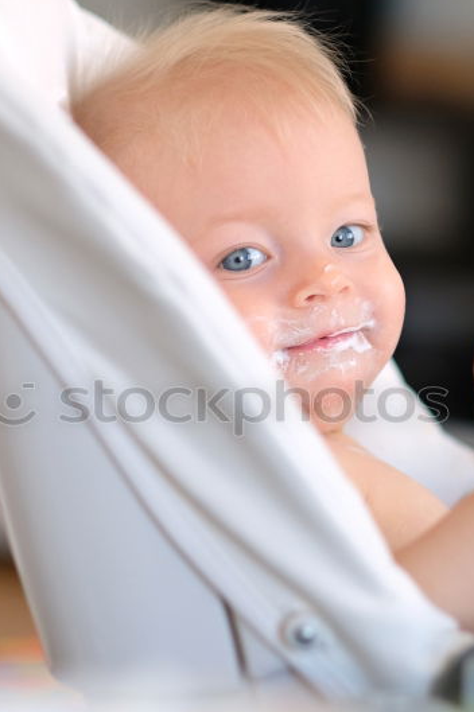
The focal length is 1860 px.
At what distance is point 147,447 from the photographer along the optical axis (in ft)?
3.01

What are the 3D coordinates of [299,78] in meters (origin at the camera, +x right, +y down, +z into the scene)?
(0.04, -0.16, 1.08)

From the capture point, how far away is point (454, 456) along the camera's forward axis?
1.26 metres

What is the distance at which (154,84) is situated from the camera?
1091 mm

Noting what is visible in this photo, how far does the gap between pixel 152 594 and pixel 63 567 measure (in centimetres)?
5

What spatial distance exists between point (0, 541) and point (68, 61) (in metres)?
2.00

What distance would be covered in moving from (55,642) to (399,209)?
1981 mm

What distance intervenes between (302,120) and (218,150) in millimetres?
51

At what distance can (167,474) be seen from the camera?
0.92 meters

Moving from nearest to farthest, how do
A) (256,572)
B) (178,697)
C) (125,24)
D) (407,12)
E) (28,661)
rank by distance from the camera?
(178,697) < (256,572) < (125,24) < (28,661) < (407,12)

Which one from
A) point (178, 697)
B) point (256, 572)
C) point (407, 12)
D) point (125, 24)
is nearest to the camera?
point (178, 697)

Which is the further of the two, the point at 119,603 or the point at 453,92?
the point at 453,92

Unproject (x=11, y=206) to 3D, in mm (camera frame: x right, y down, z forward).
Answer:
(-110, -73, 909)

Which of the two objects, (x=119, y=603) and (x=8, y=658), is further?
(x=8, y=658)

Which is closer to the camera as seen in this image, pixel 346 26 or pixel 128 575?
pixel 128 575

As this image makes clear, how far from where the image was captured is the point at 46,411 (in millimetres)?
944

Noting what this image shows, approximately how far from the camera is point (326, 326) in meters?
1.03

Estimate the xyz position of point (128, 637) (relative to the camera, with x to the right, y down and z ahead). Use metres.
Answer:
(-0.06, 0.15, 0.96)

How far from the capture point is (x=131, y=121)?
3.56 feet

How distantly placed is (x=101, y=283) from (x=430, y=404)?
591 millimetres

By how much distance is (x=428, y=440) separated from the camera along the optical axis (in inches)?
49.9

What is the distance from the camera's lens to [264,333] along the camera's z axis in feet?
3.38

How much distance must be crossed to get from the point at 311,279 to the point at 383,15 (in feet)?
7.16
